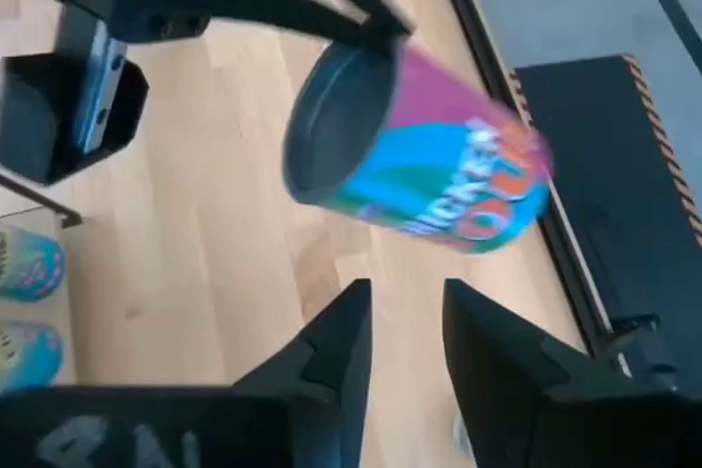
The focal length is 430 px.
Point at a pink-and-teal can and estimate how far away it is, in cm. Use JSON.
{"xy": [426, 152], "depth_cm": 13.2}
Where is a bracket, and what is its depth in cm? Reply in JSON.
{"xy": [63, 92], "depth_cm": 13.5}
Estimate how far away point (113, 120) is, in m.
0.166
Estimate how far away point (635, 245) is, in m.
1.334
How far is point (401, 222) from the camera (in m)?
0.150
